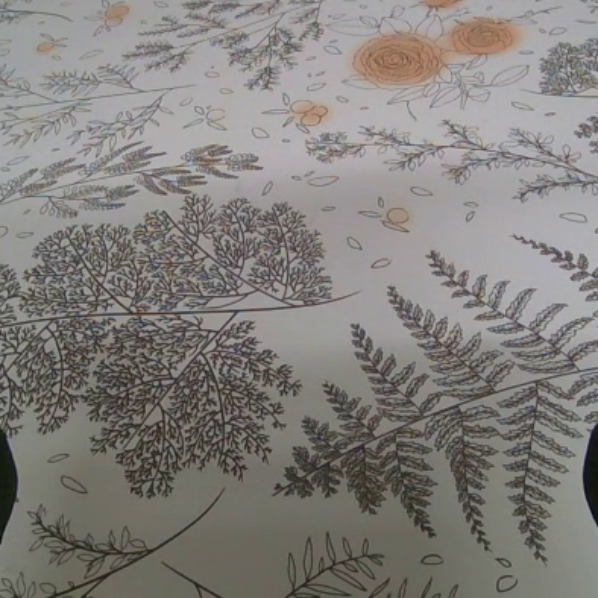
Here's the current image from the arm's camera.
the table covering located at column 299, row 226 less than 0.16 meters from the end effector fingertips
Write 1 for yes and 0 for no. 1
